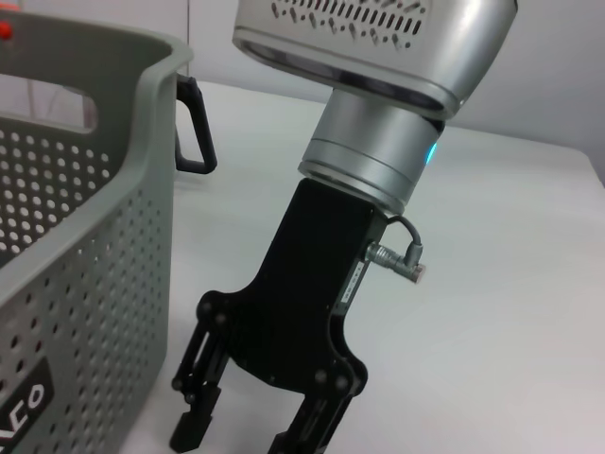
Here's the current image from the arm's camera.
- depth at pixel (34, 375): 7.8 inches
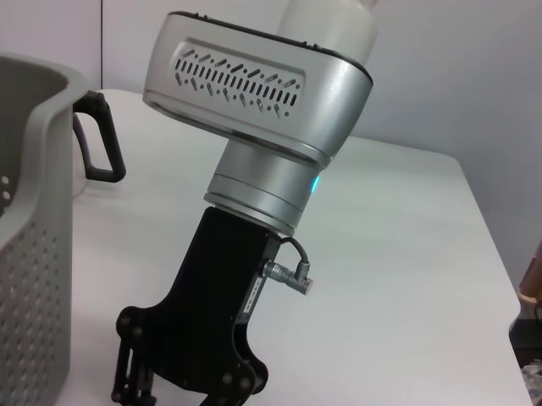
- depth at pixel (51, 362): 11.3 inches
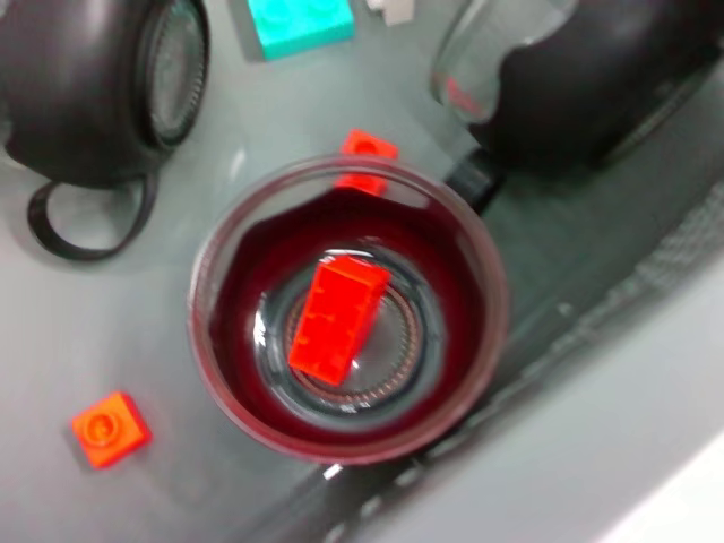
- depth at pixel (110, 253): 8.4 inches
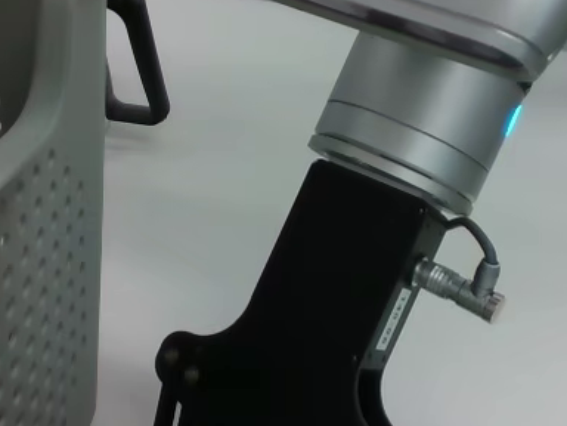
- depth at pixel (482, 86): 9.5 inches
